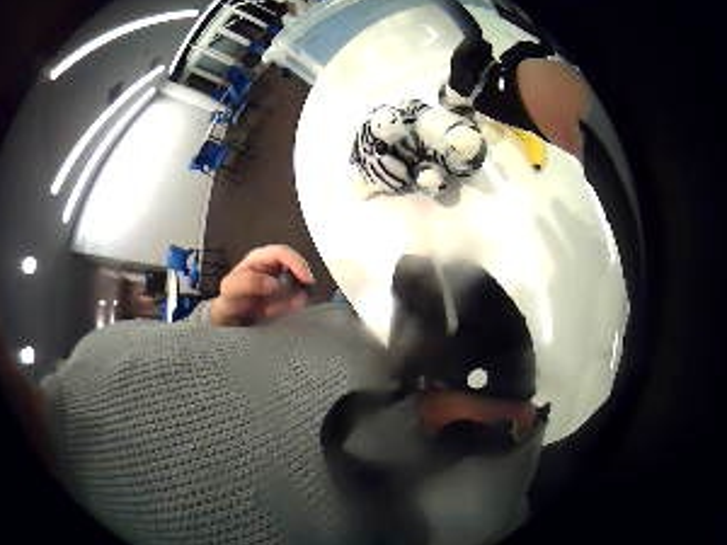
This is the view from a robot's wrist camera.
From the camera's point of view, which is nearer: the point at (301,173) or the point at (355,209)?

The nearer one is the point at (355,209).

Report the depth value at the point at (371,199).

Close to 0.240 m.

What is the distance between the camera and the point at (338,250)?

Its depth is about 0.254 m.

